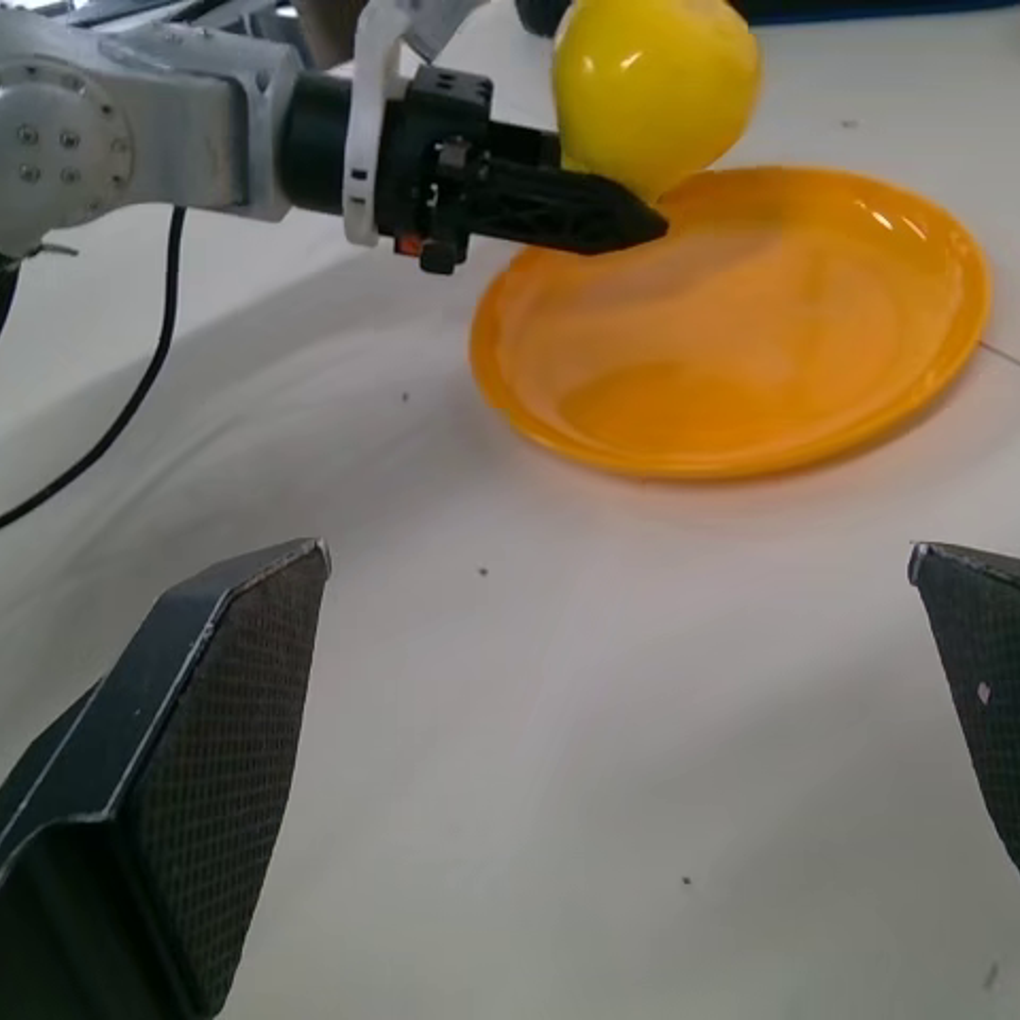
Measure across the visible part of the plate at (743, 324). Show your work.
Physical size: about 18.5 cm
Opposite edges: (472, 324), (987, 324)
Size in the image = 987 - 472 = 515 px
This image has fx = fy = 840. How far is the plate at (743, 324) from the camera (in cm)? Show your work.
Distance = focal length * physical size / size in the image = 840 * 18.5 / 515 = 30.2 cm
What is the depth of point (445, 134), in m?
0.28
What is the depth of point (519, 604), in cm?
26.6
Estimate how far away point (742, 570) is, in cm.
25.5
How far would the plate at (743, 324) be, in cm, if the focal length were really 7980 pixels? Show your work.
Distance = focal length * physical size / size in the image = 7980 * 18.5 / 515 = 286.7 cm
